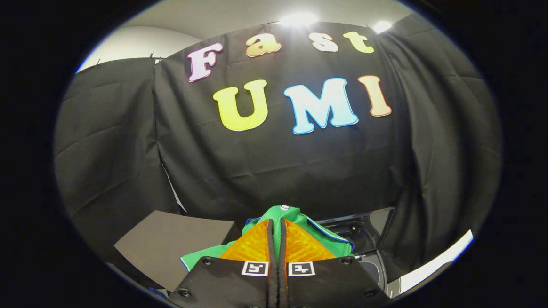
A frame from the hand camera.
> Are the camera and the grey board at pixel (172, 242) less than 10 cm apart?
No.
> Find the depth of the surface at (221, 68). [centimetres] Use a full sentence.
The camera sees the surface at (221, 68) at a depth of 83.0 cm.
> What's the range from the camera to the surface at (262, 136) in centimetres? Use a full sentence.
The estimated depth of the surface at (262, 136) from the camera is 87.5 cm.
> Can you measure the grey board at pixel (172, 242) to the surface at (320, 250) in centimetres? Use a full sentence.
In the real scene, the grey board at pixel (172, 242) and the surface at (320, 250) are separated by 39.3 cm, point to point.
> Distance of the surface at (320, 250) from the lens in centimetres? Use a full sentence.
The camera is separated from the surface at (320, 250) by 7.8 cm.
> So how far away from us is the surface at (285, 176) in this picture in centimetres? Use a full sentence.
The z-distance from the camera to the surface at (285, 176) is 87.6 cm.
